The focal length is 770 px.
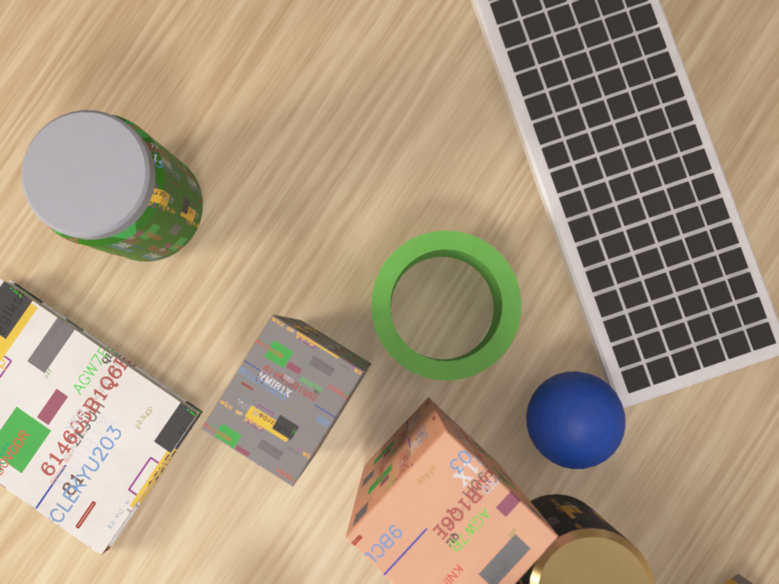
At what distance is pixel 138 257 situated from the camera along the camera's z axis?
1.776ft

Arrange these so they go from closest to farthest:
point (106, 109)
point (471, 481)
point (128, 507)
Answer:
1. point (471, 481)
2. point (128, 507)
3. point (106, 109)

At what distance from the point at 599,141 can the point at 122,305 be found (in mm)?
371

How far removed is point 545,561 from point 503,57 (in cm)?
35.0

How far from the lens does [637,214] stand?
0.558 meters

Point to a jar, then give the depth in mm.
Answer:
(111, 187), 457 mm

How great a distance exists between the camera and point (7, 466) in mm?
551

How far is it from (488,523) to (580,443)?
16.2cm

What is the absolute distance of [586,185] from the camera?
0.562 metres

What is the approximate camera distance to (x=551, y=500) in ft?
1.767

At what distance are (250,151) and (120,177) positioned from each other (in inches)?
5.51

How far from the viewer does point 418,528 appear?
1.180ft

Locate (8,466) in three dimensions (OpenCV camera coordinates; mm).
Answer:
(-271, 124, 551)

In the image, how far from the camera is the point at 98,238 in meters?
0.466

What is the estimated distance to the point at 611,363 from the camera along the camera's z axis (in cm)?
55.5

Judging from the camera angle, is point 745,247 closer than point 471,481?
No

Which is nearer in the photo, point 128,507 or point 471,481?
point 471,481

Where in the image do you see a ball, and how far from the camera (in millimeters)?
(576, 420), 501 millimeters

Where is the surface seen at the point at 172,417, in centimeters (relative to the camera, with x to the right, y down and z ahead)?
(-15.5, 9.0, 55.2)
